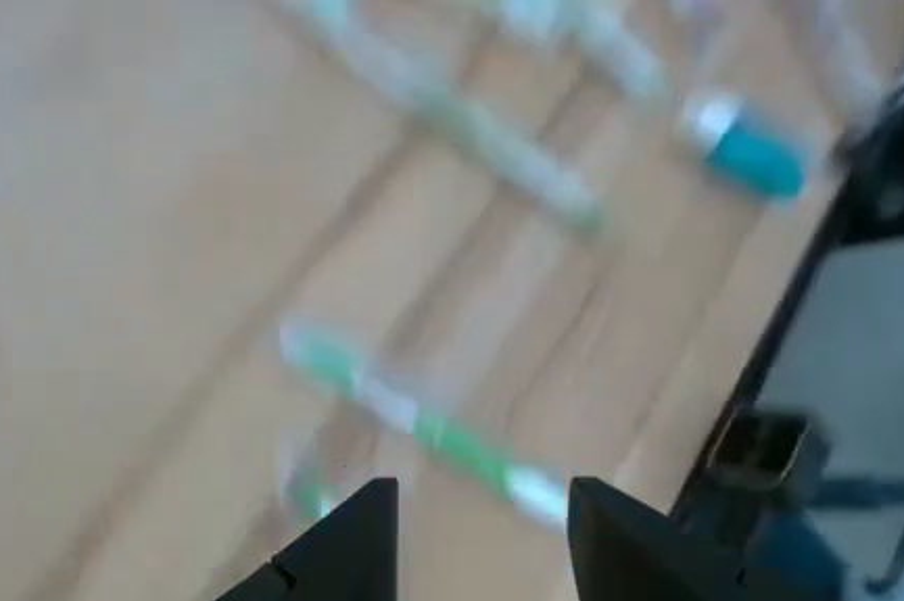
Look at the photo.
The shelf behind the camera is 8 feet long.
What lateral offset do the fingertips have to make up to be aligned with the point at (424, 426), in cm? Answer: left by 0.8 cm
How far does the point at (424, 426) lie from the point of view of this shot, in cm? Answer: around 28.7 cm
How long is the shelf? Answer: 8 feet
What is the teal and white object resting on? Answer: The wooden surface
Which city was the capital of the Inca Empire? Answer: Cusco was the capital of the Inca Empire.
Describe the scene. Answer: A blurry view shows a light wooden surface with several slim, pale and green items scattered on it, plus a small teal and white object. Two black gripper fingers reach in from the bottom. Dark structures and a grey area are visible past the surface's edge on the right.
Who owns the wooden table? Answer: The photo doesn't show who owns it.
